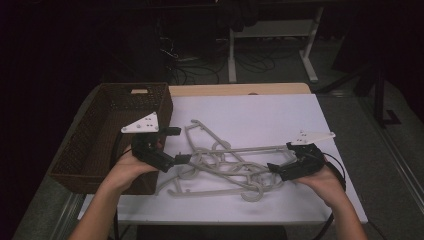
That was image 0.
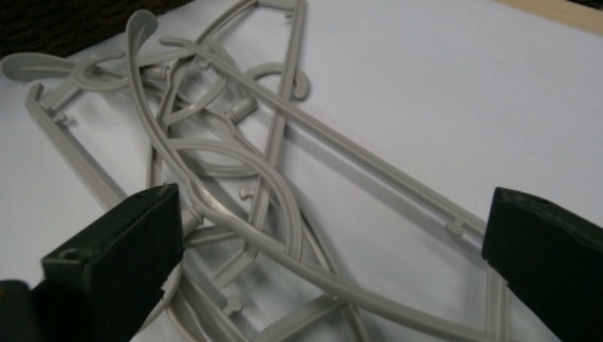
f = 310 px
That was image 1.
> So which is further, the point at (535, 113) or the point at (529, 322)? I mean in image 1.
the point at (535, 113)
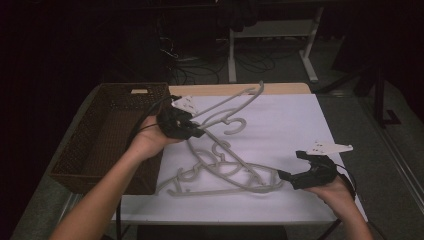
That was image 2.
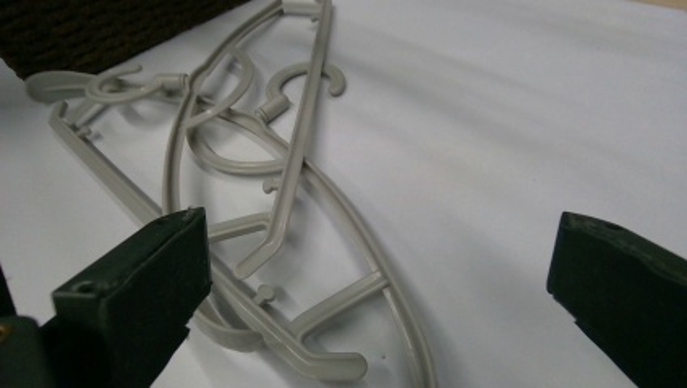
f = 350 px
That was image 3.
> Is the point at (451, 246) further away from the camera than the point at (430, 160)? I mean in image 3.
no
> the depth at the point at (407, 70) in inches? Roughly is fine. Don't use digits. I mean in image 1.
eleven inches
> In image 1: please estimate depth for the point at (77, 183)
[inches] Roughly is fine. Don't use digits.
nine inches
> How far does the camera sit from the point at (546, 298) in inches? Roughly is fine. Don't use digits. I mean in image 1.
three inches
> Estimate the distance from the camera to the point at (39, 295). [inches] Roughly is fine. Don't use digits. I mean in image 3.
eight inches
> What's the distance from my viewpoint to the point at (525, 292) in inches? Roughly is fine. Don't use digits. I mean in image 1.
three inches
